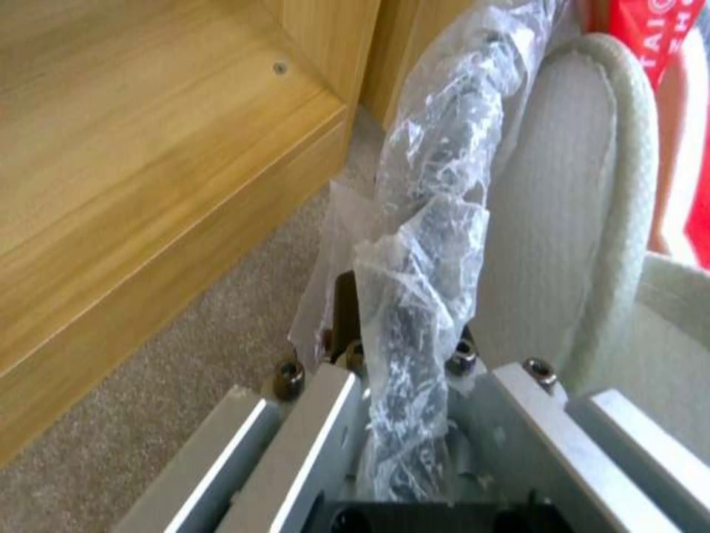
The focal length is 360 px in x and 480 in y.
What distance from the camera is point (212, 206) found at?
0.299m

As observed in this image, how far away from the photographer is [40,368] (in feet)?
0.806

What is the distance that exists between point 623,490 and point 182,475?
3.10 inches

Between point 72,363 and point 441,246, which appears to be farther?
point 72,363

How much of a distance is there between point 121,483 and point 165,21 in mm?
327

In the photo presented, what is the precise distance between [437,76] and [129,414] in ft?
1.061

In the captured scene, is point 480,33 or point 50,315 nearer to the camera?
point 480,33

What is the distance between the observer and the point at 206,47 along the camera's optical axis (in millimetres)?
360

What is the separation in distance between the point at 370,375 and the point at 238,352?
10.91 inches

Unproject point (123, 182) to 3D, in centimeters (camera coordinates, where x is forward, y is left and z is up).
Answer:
(28.8, 18.6, 5.4)

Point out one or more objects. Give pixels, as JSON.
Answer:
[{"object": "slipper", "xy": [563, 222]}]

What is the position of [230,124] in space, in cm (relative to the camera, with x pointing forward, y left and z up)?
(33.2, 11.5, 10.2)

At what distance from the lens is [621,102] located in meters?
0.129

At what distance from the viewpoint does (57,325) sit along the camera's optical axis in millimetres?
241

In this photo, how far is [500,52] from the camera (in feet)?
0.401

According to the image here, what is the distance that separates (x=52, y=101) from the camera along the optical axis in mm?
300

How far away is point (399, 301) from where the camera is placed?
0.098 meters
